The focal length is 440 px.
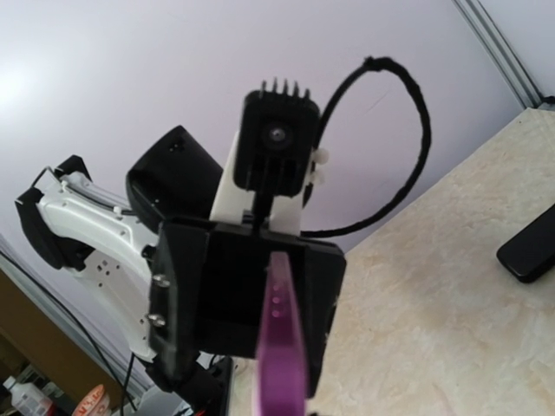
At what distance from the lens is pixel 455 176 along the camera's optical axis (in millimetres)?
745

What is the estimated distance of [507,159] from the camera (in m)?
0.66

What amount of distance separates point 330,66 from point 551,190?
43.1cm

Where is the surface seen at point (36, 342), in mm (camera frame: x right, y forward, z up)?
(-960, 1628, -546)

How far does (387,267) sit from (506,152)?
0.908 feet

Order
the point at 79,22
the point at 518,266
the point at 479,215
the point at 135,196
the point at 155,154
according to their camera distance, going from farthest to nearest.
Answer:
1. the point at 79,22
2. the point at 479,215
3. the point at 518,266
4. the point at 135,196
5. the point at 155,154

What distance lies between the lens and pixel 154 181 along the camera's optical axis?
291 mm

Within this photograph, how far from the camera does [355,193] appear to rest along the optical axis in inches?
32.89

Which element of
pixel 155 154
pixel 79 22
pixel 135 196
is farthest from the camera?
pixel 79 22

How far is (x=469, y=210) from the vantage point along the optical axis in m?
0.63

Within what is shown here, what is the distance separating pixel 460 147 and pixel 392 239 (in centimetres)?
25.0

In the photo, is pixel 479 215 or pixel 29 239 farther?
pixel 479 215

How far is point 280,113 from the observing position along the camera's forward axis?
19.6 cm

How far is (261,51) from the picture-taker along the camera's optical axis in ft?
2.50

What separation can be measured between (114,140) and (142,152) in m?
0.06

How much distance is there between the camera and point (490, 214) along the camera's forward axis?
22.80 inches

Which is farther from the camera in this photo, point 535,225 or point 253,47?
point 253,47

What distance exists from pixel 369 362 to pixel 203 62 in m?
0.57

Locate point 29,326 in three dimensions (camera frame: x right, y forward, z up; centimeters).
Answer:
(-98.5, 161.7, -47.6)

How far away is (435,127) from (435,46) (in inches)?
6.02

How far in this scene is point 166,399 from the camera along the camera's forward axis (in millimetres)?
826

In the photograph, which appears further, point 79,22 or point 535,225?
point 79,22

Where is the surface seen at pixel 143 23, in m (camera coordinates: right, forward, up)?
(-0.232, 0.741, 0.331)
